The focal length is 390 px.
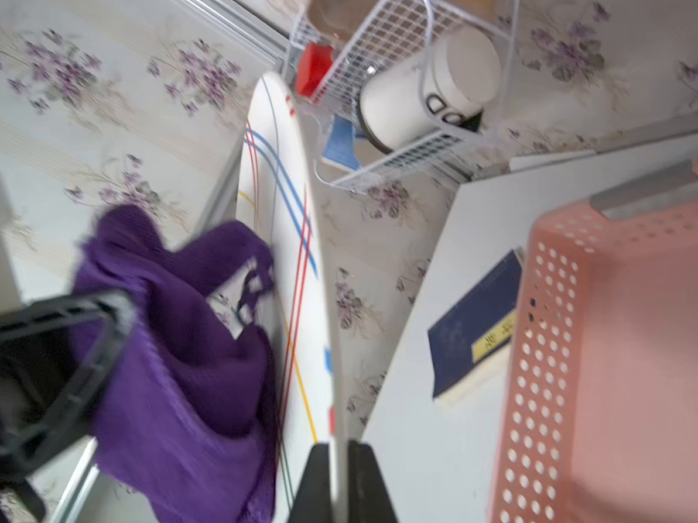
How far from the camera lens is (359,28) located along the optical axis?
0.35 meters

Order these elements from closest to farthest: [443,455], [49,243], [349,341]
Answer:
[443,455], [49,243], [349,341]

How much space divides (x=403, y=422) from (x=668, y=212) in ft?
1.41

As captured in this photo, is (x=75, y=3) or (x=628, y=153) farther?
(x=75, y=3)

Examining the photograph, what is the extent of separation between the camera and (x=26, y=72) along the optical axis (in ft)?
1.77

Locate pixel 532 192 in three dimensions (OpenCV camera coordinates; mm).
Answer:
(263, -94, 573)

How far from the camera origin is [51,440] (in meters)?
0.16

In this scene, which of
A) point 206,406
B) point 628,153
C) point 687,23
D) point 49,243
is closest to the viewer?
point 206,406

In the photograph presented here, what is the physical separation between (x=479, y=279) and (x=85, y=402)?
1.757ft

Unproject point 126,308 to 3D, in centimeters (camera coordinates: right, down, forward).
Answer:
(-8.7, 1.7, 15.1)

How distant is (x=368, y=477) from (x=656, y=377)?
362 mm

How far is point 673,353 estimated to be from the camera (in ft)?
1.10

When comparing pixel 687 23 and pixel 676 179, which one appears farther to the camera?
pixel 687 23

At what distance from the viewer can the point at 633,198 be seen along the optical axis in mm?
347

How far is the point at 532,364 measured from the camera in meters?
0.38

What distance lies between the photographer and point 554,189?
1.765 feet

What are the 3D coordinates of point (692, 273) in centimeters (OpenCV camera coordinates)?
(29.1, 0.8, 34.7)

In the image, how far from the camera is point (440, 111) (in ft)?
1.07

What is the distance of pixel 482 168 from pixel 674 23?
382 mm

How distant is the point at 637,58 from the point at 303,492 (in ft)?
1.69

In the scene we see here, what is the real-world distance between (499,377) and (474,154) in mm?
384

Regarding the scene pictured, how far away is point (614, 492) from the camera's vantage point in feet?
1.11
